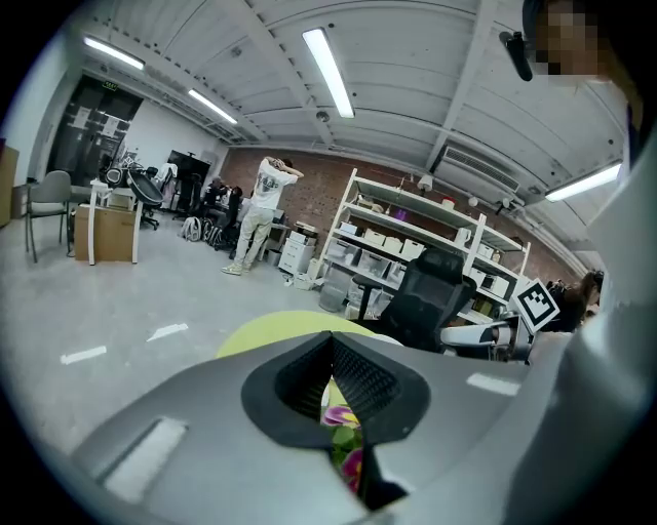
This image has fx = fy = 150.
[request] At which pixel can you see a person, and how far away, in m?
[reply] x=261, y=210, 1.87 meters
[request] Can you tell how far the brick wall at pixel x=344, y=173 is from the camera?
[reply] 2.79 meters
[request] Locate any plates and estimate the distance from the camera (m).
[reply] This photo doesn't show any plates.
